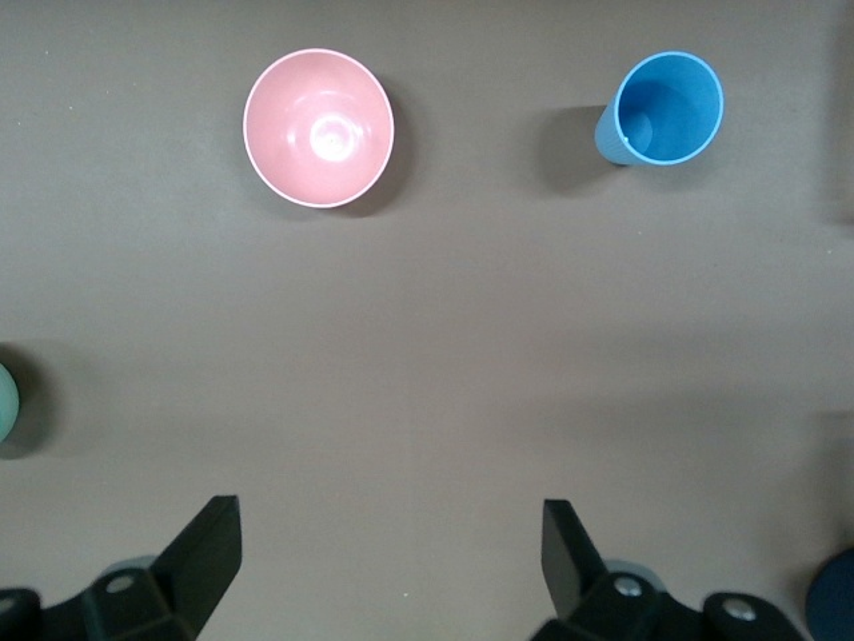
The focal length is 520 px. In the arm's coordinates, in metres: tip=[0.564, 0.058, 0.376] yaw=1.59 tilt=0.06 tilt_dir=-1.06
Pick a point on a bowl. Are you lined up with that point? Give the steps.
Bowl: pixel (318, 119)
Spot straight below the gripper: (435, 327)
Offset right in the image ≈ -0.110 m
Offset up in the image ≈ 0.209 m
Image right, in the arm's axes = (cos(yaw), sin(yaw)) = (cos(1.59), sin(1.59)) = (-0.019, 1.000)
Image up, in the arm's axes = (-sin(yaw), cos(yaw)) = (-1.000, -0.019)
Move = offset right × image right + offset up × image up = -0.110 × (-0.019, 1.000) + 0.209 × (-1.000, -0.019) = (-0.207, -0.114) m
Goal = tip + move = (0.564, 0.058) + (-0.207, -0.114) = (0.357, -0.056) m
Length of the move = √((-0.207)² + (-0.114)²) = 0.236 m
Lined up (within 0.02 m)? 0.236 ≥ 0.02, so no
